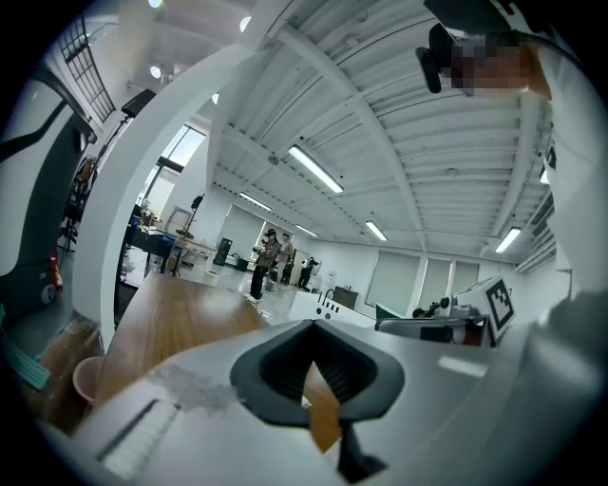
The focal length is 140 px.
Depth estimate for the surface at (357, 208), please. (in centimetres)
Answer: 339.3 cm
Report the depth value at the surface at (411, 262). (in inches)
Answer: 156.7 in
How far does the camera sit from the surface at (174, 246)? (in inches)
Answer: 43.0 in
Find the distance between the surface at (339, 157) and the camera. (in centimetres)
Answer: 205.8 cm
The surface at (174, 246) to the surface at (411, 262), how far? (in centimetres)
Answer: 544.6 cm
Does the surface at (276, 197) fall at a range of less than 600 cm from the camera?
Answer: yes
